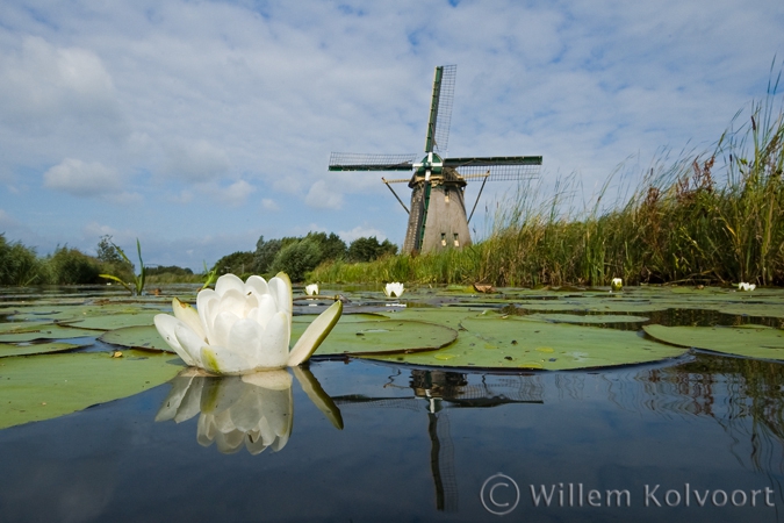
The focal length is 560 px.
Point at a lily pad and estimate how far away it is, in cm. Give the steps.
Location: (539, 346)
Edge pixels: (369, 358), (683, 349)
Span in pixels = sqrt((683 - 369)^2 + (358 - 349)^2) = 314 px
Physical span ≈ 25.0 cm
Distance from the camera = focal length * physical span / span in pixels = 560 * 25.0 / 314 = 44.6 cm
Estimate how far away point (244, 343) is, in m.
0.358
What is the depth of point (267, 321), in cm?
36.4
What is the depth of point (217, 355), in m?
0.353
